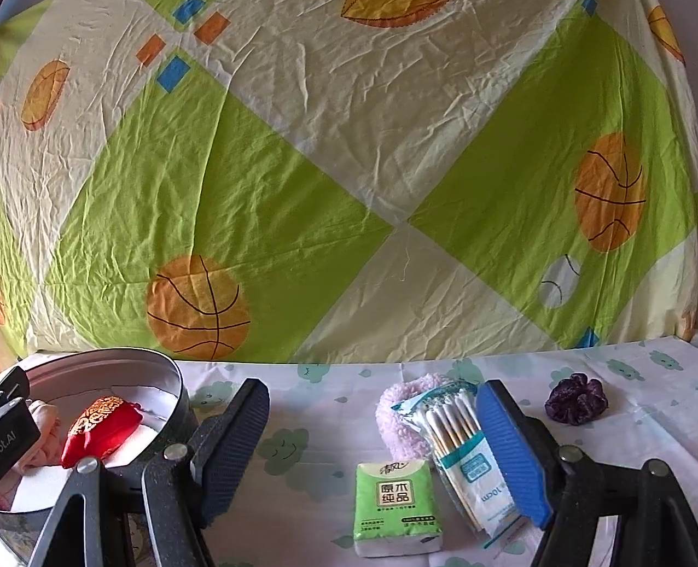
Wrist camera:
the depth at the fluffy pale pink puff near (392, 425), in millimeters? 229 mm
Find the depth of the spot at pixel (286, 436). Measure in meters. 0.278 m
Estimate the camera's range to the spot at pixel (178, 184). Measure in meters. 0.340 m
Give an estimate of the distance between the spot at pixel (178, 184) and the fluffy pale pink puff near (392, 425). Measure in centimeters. 33.4 cm
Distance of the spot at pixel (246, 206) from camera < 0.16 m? No
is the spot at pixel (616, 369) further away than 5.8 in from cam Yes
